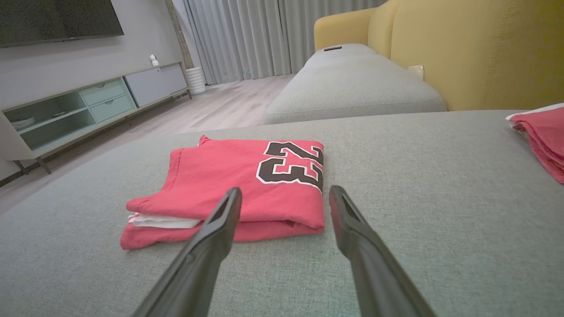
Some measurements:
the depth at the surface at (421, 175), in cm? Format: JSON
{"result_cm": 23}

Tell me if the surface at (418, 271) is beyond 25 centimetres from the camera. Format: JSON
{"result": false}

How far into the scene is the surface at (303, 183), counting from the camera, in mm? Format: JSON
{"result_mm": 211}

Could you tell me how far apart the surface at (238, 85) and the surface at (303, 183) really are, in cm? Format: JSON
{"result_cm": 363}

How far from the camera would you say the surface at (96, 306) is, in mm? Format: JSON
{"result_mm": 188}

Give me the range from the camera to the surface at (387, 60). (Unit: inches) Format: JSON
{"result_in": 43}

